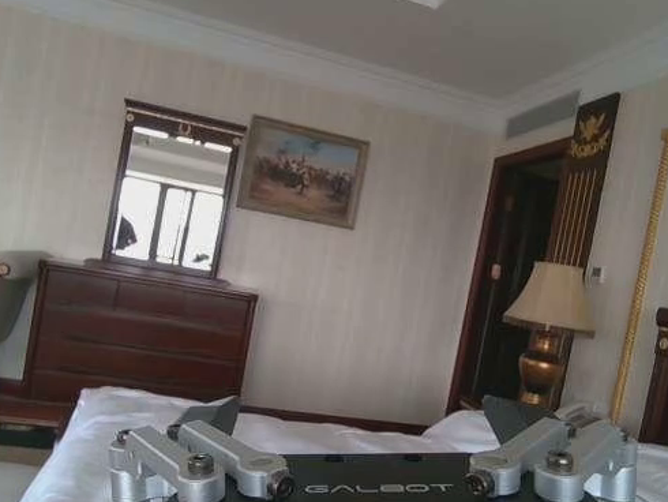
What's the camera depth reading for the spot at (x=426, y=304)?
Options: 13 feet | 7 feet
13 feet
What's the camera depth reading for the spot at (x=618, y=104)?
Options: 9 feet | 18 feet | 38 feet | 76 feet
9 feet
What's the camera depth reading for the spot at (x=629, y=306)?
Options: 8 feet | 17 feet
8 feet
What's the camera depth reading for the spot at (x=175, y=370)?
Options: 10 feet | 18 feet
10 feet
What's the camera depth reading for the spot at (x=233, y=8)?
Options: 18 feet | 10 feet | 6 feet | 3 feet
10 feet
